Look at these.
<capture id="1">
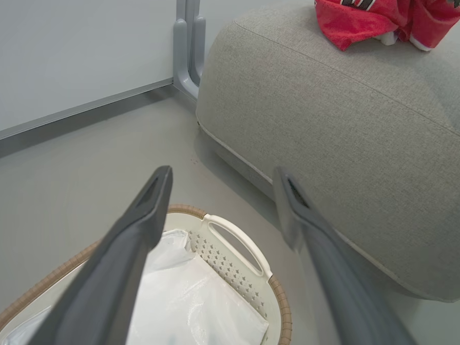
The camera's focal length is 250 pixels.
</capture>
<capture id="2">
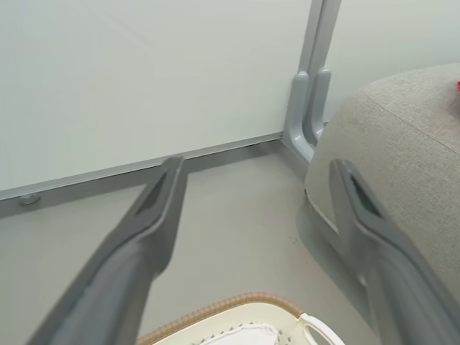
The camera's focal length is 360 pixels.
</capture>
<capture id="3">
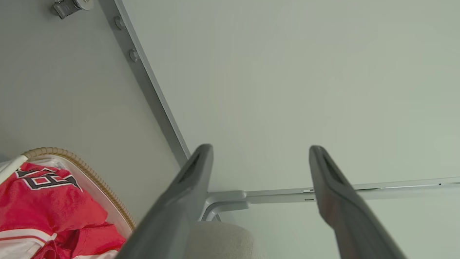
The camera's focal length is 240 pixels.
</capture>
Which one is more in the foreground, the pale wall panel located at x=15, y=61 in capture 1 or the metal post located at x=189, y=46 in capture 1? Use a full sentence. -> Depth-wise, of the pale wall panel located at x=15, y=61 in capture 1 and the metal post located at x=189, y=46 in capture 1, the nearer is the pale wall panel.
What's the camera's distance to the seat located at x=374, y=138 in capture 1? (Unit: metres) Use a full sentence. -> In camera coordinates, the seat located at x=374, y=138 in capture 1 has a depth of 0.343 meters.
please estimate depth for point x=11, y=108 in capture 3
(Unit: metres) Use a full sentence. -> Looking through the camera, point x=11, y=108 in capture 3 is about 0.478 meters away.
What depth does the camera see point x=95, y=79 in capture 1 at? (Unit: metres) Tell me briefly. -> Point x=95, y=79 in capture 1 is at a depth of 0.591 meters.
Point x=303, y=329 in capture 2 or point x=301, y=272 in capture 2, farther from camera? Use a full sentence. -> Comparing point x=303, y=329 in capture 2 with point x=301, y=272 in capture 2, the object at greater depth is point x=301, y=272 in capture 2.
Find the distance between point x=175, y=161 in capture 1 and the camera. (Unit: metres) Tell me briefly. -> The depth of point x=175, y=161 in capture 1 is 0.638 meters.
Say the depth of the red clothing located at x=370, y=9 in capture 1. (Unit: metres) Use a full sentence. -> The estimated depth of the red clothing located at x=370, y=9 in capture 1 from the camera is 0.341 meters.
